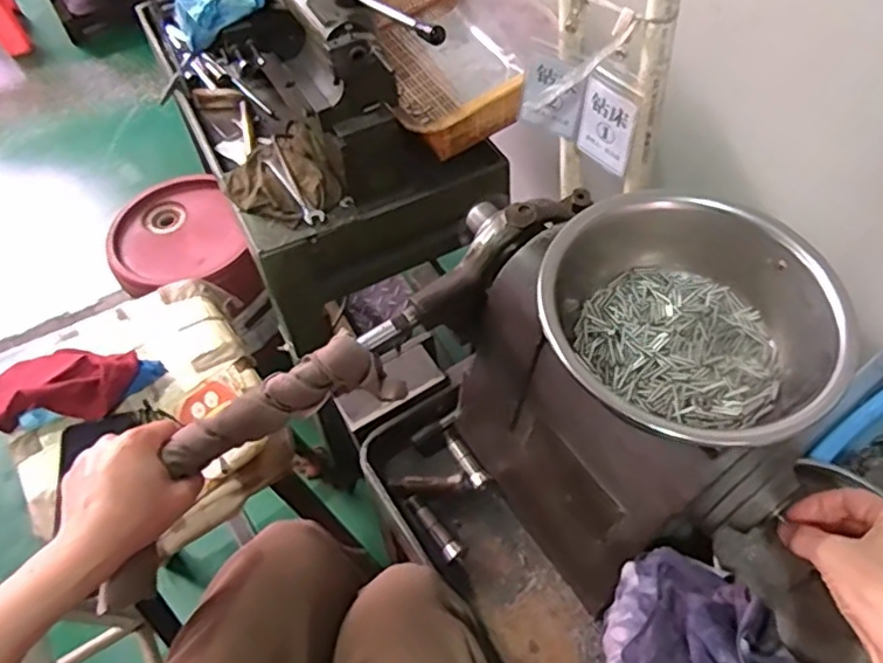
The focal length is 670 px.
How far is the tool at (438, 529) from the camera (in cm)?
64.6
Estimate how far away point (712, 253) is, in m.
0.386
